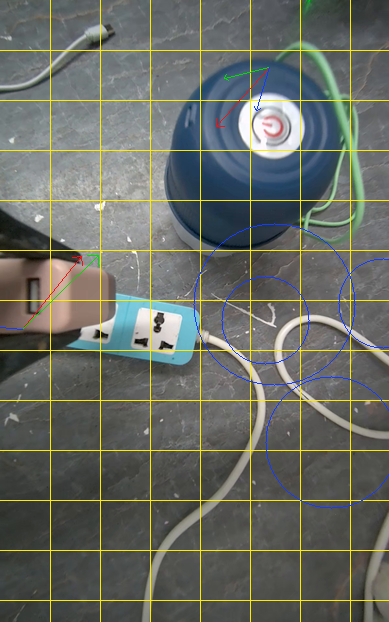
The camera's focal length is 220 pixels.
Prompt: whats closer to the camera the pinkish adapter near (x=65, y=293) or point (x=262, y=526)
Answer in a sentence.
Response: The pinkish adapter near (x=65, y=293) is the nearer one.

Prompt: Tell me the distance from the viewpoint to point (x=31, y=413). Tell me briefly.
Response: Maybe 19.7 centimeters.

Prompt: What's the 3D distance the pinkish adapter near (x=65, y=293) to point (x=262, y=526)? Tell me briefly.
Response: Best guess: 29.2 centimeters.

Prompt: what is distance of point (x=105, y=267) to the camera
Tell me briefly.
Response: Somewhere near 20.3 centimeters.

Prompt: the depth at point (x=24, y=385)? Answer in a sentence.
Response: The camera is 19.6 centimeters from point (x=24, y=385).

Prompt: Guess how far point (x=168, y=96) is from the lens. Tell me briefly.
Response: Approximately 20.9 centimeters.

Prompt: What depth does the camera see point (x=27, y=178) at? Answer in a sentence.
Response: That's 19.5 centimeters.

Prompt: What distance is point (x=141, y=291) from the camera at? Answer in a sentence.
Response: That's 20.6 centimeters.

